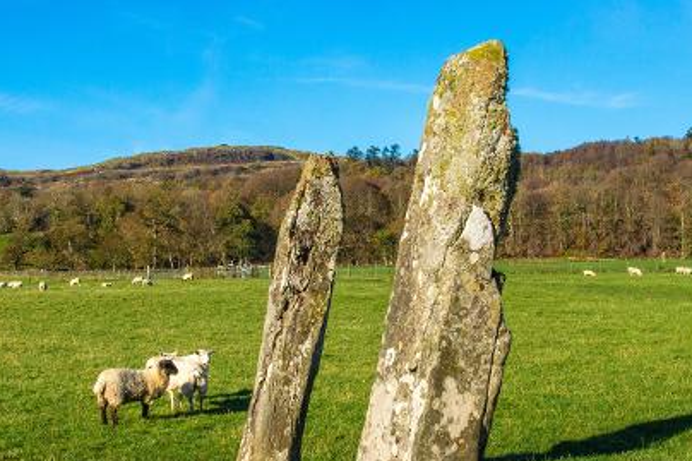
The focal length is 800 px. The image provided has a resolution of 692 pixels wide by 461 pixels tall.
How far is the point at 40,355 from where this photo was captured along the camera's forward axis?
102ft

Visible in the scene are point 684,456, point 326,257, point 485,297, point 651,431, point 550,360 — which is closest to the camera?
point 485,297

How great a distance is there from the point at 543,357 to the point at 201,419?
46.4 feet

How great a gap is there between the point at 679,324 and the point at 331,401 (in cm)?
2303

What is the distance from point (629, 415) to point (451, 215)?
51.2ft

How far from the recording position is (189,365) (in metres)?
21.4

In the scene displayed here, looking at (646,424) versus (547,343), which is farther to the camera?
(547,343)

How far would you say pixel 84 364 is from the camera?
28890mm

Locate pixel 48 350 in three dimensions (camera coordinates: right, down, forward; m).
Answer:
(-12.34, 4.99, 32.69)

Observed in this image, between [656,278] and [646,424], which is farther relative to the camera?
[656,278]

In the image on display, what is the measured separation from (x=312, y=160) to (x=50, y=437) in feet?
34.6

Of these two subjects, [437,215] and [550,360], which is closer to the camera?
[437,215]

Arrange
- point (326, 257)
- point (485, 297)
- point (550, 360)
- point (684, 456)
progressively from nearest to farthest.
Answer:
point (485, 297) < point (326, 257) < point (684, 456) < point (550, 360)

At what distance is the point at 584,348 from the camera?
3119 cm

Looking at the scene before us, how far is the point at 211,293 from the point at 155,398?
37.2m

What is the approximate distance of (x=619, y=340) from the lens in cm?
3334

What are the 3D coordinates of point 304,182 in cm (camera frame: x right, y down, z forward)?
(-63, -70, 1194)

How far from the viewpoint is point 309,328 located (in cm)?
1136

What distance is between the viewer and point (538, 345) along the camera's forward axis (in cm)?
3222

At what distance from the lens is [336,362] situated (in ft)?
94.5

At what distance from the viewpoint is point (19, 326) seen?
41.4 meters

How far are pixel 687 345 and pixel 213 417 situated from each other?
20515 millimetres

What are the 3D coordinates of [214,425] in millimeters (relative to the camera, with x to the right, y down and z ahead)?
(-3260, 4863, 19497)
